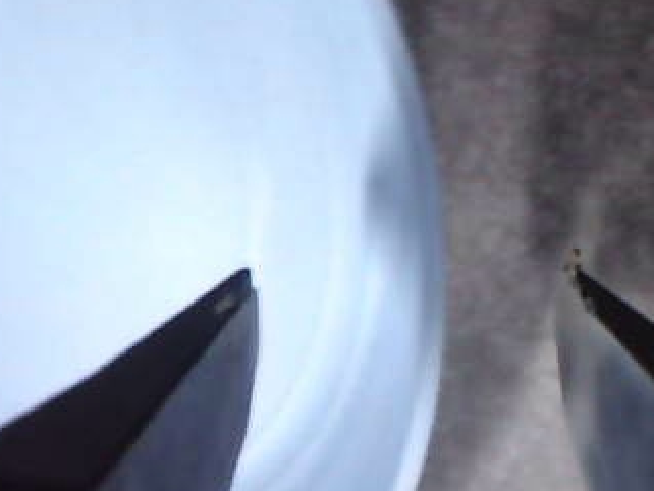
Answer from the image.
Question: How far off is the plate @ (x=7, y=78) from the hand's fingertips?
a: 9.3 centimeters b: 4.6 centimeters c: 18.9 centimeters d: 2.3 centimeters
Answer: a: 9.3 centimeters

